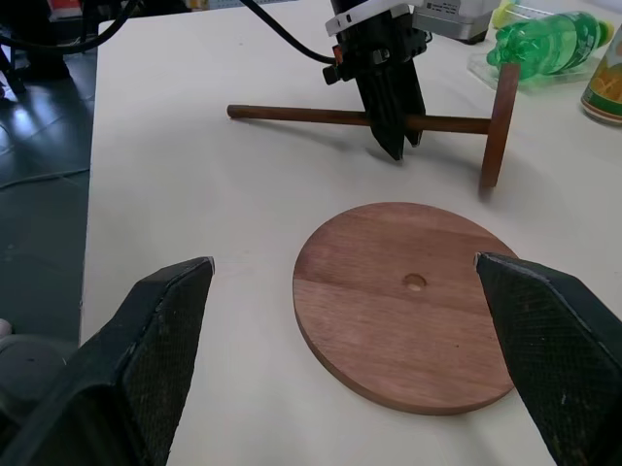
The spot at pixel (521, 264) and the spot at pixel (420, 117): distance, in inches?
Looks like 9.5 inches.
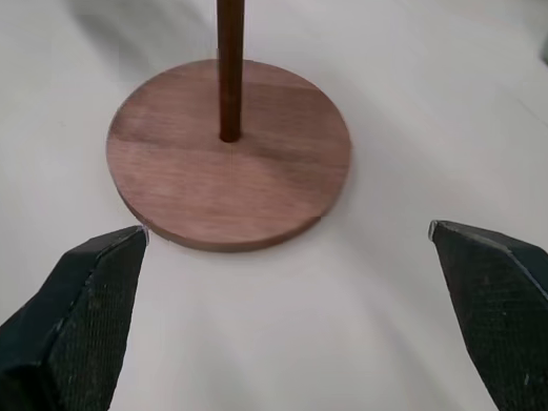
The spot at pixel (237, 283) and the spot at pixel (242, 120): distance, in inches?
Looks like 4.0 inches.
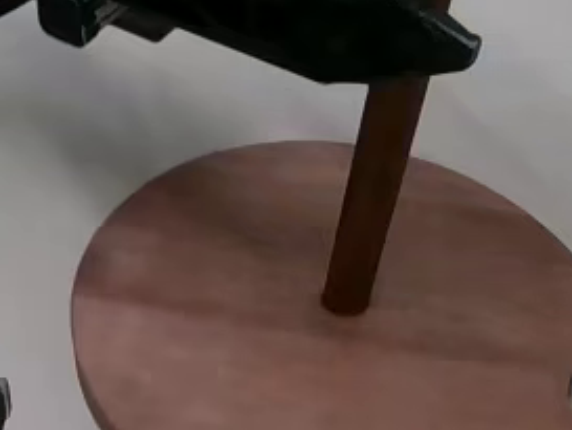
The spot at pixel (244, 244) and the spot at pixel (7, 133): distance, in inches?
Looks like 3.8 inches.
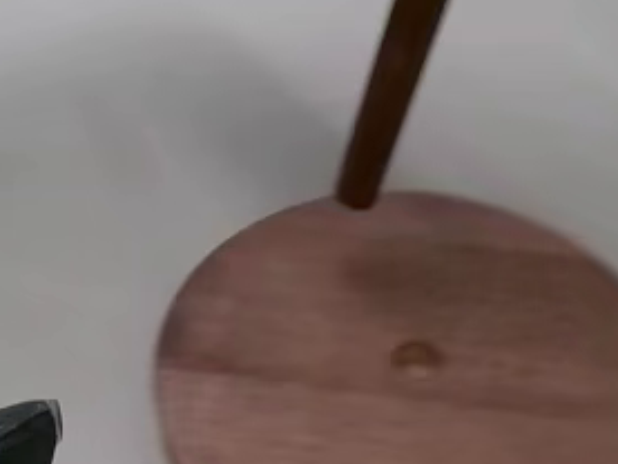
The spot at pixel (411, 1) and the spot at pixel (402, 407): distance, in inches?
Looks like 3.8 inches.
